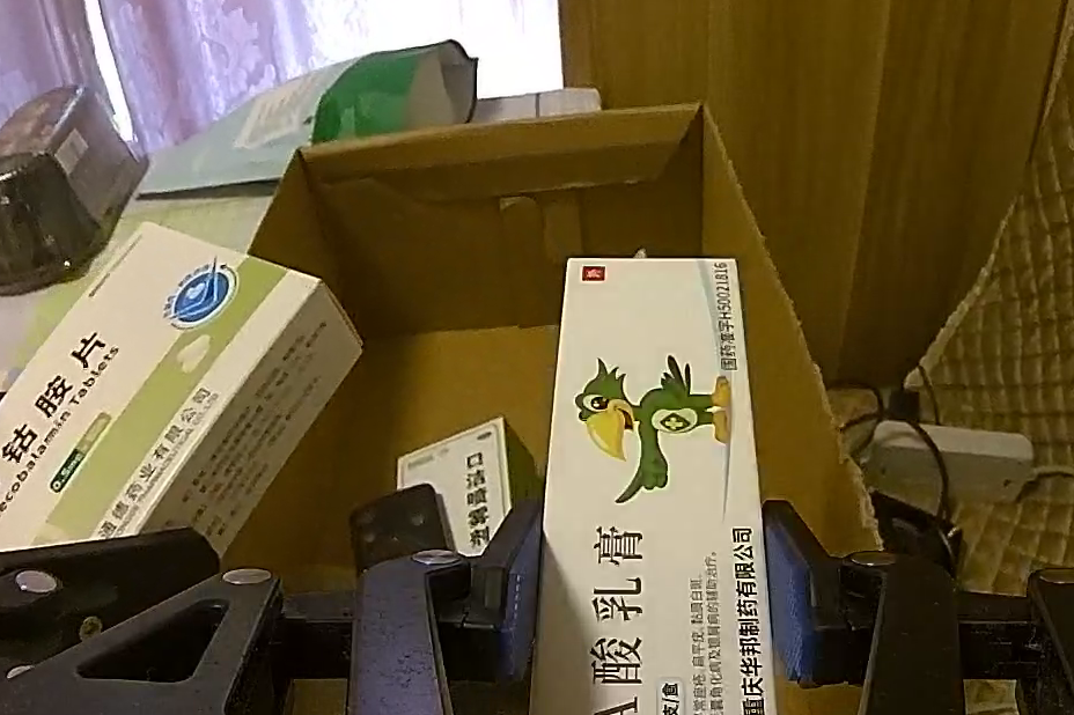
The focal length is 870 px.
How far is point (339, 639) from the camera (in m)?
0.085
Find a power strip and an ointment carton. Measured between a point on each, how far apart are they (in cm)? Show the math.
Power strip: pixel (947, 451), depth ~ 73.6 cm
Ointment carton: pixel (657, 498), depth ~ 13.6 cm
Gap across the image ~ 27.5 cm
Depth gap = 73.6 - 13.6 = 60.0 cm
Distance = sqrt(gap across the image**2 + depth gap**2) = sqrt(27.5**2 + 60.0**2) = 66.0 cm
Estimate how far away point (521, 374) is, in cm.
45.9
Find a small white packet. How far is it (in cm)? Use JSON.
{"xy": [466, 486], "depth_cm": 34.8}
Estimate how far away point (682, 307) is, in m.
0.165
